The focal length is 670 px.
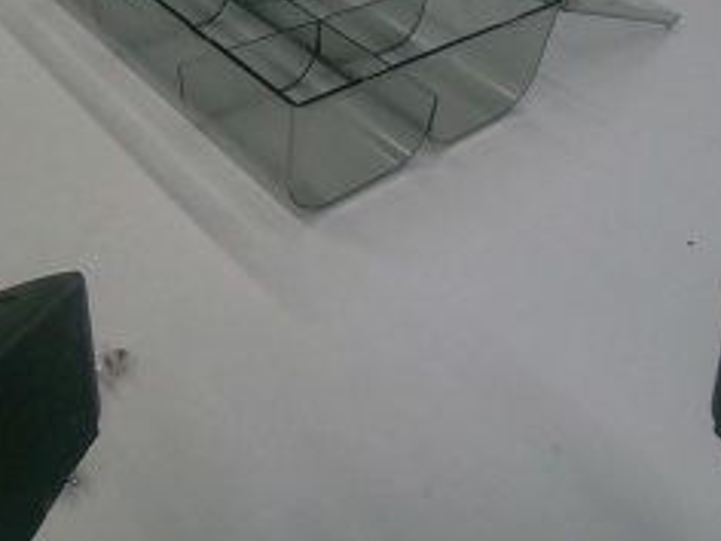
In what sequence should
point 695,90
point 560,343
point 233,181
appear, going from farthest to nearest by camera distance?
point 695,90 > point 233,181 > point 560,343

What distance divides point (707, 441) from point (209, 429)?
0.127m

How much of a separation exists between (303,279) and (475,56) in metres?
0.094

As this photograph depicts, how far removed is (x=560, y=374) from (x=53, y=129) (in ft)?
0.603

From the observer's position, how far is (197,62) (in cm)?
20.3

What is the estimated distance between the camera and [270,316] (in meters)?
0.183

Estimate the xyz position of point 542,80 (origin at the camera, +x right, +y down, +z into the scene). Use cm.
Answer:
(7.8, -8.2, 28.8)

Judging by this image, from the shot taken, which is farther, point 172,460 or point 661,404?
point 661,404

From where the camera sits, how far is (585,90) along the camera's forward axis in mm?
287

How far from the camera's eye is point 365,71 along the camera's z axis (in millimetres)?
261

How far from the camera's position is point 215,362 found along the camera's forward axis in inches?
6.75

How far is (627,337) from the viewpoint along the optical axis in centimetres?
19.6

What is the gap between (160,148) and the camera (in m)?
0.226

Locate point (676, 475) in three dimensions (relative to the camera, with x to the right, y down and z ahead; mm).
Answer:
(78, 50, 168)

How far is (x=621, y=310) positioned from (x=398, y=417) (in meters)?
0.081

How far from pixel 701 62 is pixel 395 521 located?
0.275 m

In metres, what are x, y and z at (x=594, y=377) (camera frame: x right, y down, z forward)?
(0.063, 0.029, 0.185)

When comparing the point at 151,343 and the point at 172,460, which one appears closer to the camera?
the point at 172,460

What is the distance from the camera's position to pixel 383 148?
21.6cm

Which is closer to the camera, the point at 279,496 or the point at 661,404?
the point at 279,496

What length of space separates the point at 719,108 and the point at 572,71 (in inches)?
2.52

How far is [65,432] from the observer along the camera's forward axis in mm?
80

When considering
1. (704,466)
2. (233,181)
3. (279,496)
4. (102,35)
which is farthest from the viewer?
(102,35)
